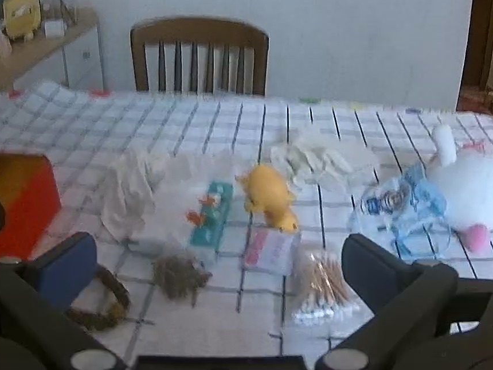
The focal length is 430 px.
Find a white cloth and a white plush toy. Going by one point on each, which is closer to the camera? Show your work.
White cloth: pixel (321, 160), depth ≈ 49.3 cm
White plush toy: pixel (474, 181), depth ≈ 37.9 cm
Comparison: 37.9 < 49.3
Answer: white plush toy
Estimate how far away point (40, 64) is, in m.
0.969
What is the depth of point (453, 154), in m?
0.401
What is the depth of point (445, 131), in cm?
40.3
